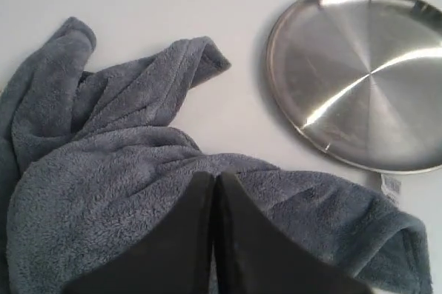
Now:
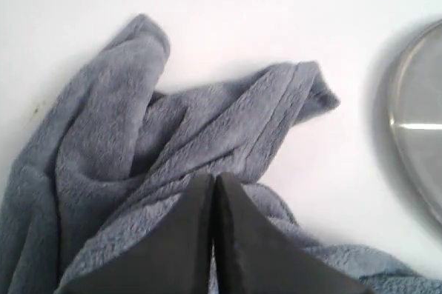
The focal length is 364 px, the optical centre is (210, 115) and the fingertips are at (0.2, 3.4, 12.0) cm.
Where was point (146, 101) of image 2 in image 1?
[77, 78]
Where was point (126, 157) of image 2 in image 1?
[65, 119]
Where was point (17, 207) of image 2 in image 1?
out of view
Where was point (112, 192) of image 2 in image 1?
[56, 143]
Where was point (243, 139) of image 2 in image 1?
[155, 97]
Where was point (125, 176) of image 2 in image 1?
[66, 133]
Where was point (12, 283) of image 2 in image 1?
out of view
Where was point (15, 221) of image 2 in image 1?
out of view
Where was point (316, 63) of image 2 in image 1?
[207, 37]
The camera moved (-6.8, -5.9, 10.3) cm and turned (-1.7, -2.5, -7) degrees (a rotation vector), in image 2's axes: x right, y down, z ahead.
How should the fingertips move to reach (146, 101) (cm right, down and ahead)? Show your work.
Match in image 1: (77, 78)
Lens distortion: small
Without the rotation = (77, 78) rotated by (1.7, 2.5, 7) degrees = (100, 53)
Parallax in y = 53 − 101 = -48 px
Pixels from centre = 53 − 115 = -62 px
Depth = (focal length × move down − pixels from centre × move ahead) / parallax = (364 × (-5.9) − (-62) × 10.3) / (-48) = (-2147.6 − (-638.6)) / (-48) = -1509 / (-48) = 31.4 cm
Right of the camera = (x − centre x) × depth / focal length = (146 − 210) × 31.4 / 364 = -5.5 cm
Down from the camera = (y − centre y) × depth / focal length = (101 − 115) × 31.4 / 364 = -1.2 cm
From the fingertips = (right, down, depth) − fingertips = (-5.5, -1.2, 31.4) − (0.2, 3.4, 12.0) = (-5.7, -4.6, 19.4) cm
Between the fingers? no
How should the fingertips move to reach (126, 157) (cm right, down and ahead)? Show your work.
Match in image 1: (65, 119)
Lens distortion: small
Without the rotation = (65, 119) rotated by (1.7, 2.5, 7) degrees = (84, 92)
Parallax in y = 92 − 157 = -65 px
Pixels from centre = 92 − 115 = -23 px
Depth = (focal length × move down − pixels from centre × move ahead) / parallax = (364 × (-5.9) − (-23) × 10.3) / (-65) = (-2147.6 − (-236.9)) / (-65) = -1910.7 / (-65) = 29.4 cm
Right of the camera = (x − centre x) × depth / focal length = (126 − 210) × 29.4 / 364 = -6.8 cm
Down from the camera = (y − centre y) × depth / focal length = (157 − 115) × 29.4 / 364 = 3.4 cm
From the fingertips = (right, down, depth) − fingertips = (-6.8, 3.4, 29.4) − (0.2, 3.4, 12.0) = (-7.0, 0.0, 17.4) cm
Between the fingers? no
